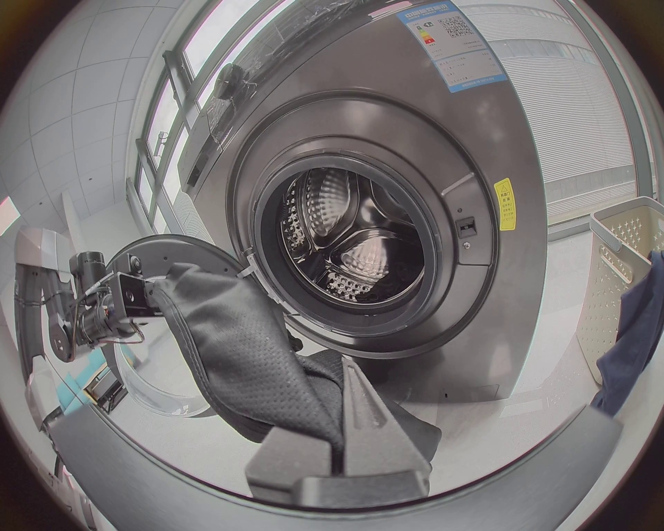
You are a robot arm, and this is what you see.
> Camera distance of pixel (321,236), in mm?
627 millimetres
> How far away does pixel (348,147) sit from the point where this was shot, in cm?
18.3 centimetres
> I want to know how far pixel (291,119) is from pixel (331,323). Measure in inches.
13.9 inches
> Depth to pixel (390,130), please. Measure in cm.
15.5 centimetres
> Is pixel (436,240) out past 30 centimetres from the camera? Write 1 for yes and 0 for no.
0
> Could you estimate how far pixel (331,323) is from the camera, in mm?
358 millimetres
